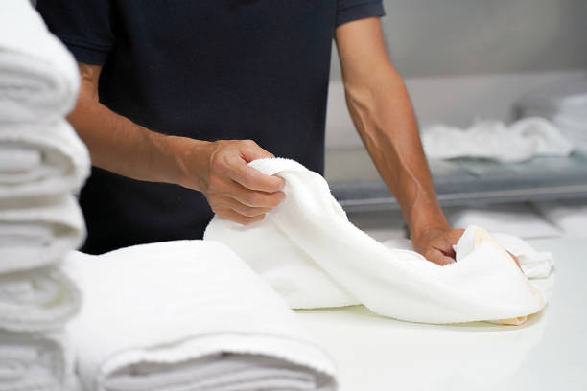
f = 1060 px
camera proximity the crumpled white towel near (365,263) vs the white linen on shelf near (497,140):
The crumpled white towel.
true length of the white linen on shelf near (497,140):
0.3 m.
